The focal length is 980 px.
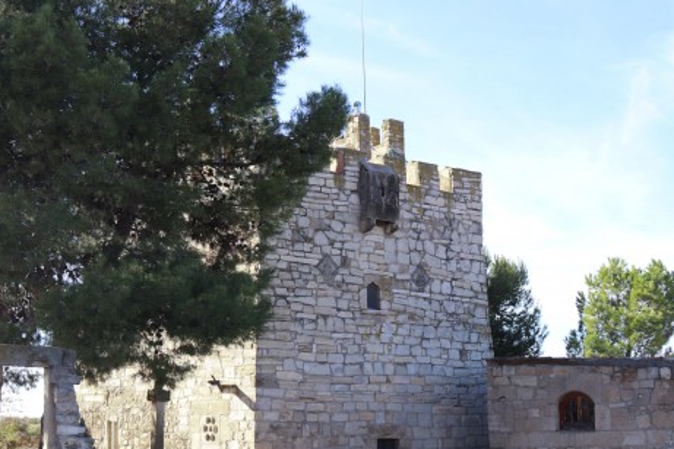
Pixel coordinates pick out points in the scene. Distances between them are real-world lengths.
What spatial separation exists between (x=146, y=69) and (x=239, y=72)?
1513mm

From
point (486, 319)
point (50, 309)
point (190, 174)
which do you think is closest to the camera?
point (50, 309)

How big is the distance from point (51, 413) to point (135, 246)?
294cm

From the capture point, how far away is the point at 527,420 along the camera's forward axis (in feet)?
56.3

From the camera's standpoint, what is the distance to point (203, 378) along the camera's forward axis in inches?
667

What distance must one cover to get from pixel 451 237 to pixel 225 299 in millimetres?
7079

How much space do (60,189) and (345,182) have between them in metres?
5.94

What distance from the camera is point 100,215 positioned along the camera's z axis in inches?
561

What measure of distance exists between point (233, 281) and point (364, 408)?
4673mm

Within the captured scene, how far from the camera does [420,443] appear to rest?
1783 centimetres

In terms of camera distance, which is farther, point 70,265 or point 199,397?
point 199,397

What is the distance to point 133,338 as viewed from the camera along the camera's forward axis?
13365 mm

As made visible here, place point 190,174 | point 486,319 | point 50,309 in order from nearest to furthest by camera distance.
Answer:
point 50,309, point 190,174, point 486,319

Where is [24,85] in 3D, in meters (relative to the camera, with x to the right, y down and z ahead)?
(-4.20, -1.87, 13.02)

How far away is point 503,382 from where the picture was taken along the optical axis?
17449 mm

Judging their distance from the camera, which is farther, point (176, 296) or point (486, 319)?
point (486, 319)

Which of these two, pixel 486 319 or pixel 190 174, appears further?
pixel 486 319

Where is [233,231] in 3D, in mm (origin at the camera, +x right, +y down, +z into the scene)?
(-1657, 117, 15542)

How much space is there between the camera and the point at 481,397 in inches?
746

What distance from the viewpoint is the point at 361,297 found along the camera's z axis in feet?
57.7

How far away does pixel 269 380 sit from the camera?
16.0 meters

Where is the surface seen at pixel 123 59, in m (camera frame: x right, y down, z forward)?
(-3.04, -2.35, 13.88)

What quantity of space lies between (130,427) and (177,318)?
258 inches
